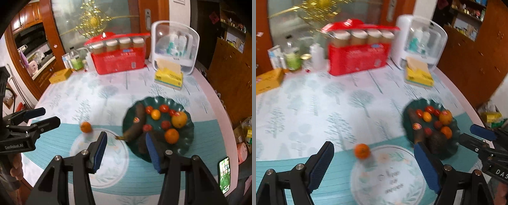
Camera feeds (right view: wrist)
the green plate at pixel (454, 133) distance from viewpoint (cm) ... 35.9
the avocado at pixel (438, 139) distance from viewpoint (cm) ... 29.3
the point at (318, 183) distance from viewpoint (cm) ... 6.3
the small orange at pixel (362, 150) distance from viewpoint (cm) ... 26.0
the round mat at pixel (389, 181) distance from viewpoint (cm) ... 24.4
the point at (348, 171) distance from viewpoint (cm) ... 24.1
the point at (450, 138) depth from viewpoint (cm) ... 33.5
